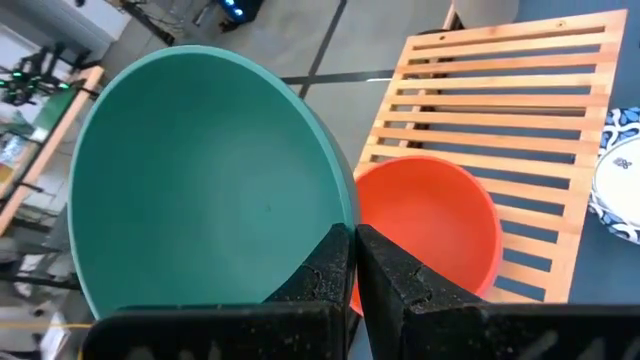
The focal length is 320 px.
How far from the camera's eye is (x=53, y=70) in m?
2.279

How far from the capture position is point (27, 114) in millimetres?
2108

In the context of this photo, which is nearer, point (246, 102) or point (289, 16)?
point (246, 102)

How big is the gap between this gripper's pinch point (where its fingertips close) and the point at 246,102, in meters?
0.079

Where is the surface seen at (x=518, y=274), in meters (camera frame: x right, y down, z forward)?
(0.183, 0.085, 0.300)

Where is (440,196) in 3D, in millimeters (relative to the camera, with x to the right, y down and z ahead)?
(106, 12, 290)

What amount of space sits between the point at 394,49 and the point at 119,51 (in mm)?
3309

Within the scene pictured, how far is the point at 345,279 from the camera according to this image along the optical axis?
69 mm

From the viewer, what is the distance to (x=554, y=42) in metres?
0.389

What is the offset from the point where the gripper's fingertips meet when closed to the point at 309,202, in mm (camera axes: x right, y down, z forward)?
(-16, -10, 41)

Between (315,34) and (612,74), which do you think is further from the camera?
(315,34)

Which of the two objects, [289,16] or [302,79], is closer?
[302,79]

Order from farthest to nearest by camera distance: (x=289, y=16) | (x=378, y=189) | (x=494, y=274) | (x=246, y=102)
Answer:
1. (x=289, y=16)
2. (x=378, y=189)
3. (x=494, y=274)
4. (x=246, y=102)

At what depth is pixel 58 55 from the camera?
2.337 meters

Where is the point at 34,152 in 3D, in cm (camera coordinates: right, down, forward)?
(-173.3, -18.7, 192.5)

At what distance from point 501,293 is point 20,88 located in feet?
9.563

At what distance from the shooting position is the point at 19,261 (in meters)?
2.143

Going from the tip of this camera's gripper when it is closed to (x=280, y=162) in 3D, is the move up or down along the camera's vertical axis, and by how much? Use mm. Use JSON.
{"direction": "up", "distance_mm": 29}

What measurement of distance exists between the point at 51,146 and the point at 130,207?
2348 millimetres

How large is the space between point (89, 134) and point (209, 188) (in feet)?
0.191

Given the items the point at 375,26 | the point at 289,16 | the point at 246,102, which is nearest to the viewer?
the point at 246,102

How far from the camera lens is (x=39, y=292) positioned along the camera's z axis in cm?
234.5

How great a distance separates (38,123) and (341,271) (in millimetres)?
2718

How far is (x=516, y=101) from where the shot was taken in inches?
14.84

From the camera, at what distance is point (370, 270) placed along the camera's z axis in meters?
0.081

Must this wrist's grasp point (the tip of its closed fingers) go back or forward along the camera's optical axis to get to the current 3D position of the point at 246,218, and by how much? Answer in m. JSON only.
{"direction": "forward", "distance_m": 0.062}

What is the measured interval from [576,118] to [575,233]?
0.128 meters
